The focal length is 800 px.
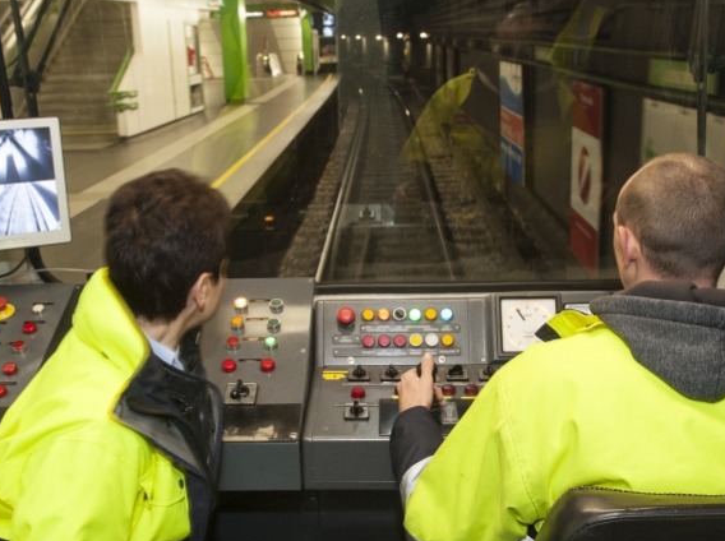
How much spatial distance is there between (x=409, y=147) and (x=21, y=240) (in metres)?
1.20

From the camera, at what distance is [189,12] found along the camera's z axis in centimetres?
639

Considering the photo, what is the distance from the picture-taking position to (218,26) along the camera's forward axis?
5364 millimetres

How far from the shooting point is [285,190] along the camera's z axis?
3.53 meters

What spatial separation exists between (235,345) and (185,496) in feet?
2.62

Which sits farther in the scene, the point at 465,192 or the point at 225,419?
the point at 465,192

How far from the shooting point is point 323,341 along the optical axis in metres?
2.12

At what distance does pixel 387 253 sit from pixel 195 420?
4.06ft

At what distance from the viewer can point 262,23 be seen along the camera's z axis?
13.9ft

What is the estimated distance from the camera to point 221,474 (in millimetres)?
1740

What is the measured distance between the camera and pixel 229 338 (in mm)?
2074

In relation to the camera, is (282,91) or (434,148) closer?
(434,148)

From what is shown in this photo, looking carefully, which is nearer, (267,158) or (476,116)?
(476,116)

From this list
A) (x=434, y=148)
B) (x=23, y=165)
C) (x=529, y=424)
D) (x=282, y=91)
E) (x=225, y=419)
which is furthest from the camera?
(x=282, y=91)

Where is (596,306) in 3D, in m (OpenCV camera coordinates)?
(0.33, 0.05, 1.12)

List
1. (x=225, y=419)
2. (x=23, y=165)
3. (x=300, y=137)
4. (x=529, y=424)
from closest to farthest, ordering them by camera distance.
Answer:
(x=529, y=424)
(x=225, y=419)
(x=23, y=165)
(x=300, y=137)

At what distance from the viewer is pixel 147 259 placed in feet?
4.06

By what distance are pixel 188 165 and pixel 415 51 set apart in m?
5.04

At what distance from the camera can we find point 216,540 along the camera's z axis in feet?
7.76

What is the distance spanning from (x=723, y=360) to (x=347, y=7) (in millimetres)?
1586

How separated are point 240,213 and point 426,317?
95cm

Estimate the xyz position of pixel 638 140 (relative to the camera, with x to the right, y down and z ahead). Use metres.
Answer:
(0.99, -0.46, 2.90)

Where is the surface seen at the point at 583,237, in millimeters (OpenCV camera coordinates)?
(885, -127, 3207)
